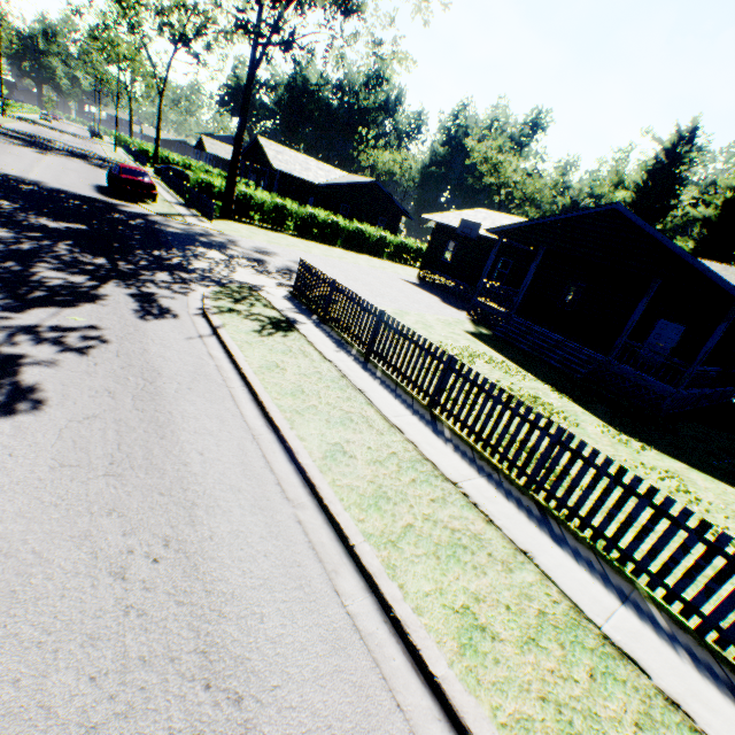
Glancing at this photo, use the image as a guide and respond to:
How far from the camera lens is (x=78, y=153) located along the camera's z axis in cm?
3622

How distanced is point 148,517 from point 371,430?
3426 mm

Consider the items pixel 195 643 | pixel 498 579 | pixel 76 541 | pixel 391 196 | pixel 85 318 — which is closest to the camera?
pixel 195 643

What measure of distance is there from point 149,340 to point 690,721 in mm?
8658

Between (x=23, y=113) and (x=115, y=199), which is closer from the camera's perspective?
(x=115, y=199)

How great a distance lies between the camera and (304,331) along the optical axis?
31.6 ft

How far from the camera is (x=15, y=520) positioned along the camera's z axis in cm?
319

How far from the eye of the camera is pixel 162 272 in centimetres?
1058

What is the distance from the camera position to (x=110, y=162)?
1496 inches

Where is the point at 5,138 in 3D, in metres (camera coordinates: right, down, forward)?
(-28.15, -17.80, 28.55)

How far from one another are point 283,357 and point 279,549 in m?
4.54

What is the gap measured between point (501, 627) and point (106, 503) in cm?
406

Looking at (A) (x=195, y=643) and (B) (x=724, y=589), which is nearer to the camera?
(A) (x=195, y=643)

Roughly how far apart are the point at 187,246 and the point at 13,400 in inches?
455

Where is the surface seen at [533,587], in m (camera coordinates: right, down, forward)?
(1.89, 2.51, 4.20)

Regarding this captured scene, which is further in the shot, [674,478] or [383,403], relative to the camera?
[674,478]

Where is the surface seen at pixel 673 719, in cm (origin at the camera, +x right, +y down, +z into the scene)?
(276, 317, 331)

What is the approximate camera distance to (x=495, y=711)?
9.59ft

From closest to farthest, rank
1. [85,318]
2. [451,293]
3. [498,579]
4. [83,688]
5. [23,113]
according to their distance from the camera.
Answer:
[83,688], [498,579], [85,318], [451,293], [23,113]

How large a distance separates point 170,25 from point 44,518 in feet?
190

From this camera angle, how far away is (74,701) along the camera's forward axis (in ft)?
7.62

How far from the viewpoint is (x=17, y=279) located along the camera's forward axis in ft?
24.2

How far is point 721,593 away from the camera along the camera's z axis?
5.34 m
